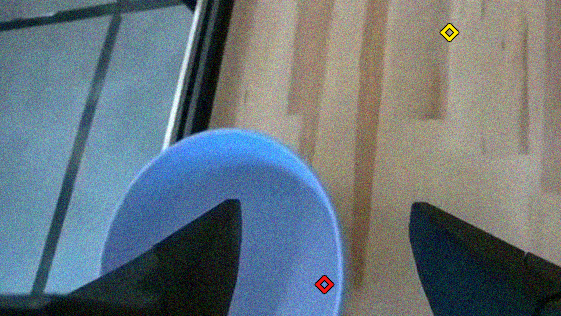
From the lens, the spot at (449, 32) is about 24.8 centimeters away.
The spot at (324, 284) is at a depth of 23.1 centimeters.
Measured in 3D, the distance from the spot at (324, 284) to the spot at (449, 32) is 18.0 centimeters.
